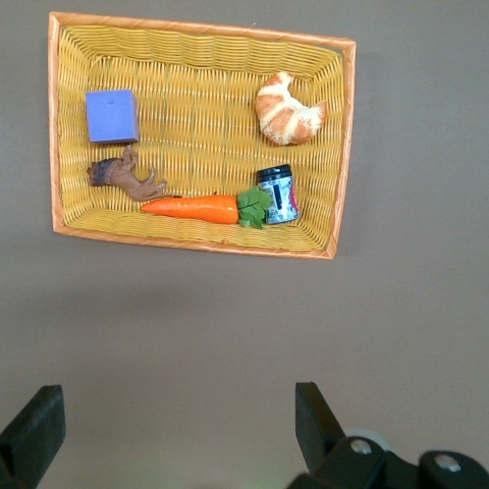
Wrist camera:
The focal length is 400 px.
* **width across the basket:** 393 millimetres
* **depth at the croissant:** 525 millimetres
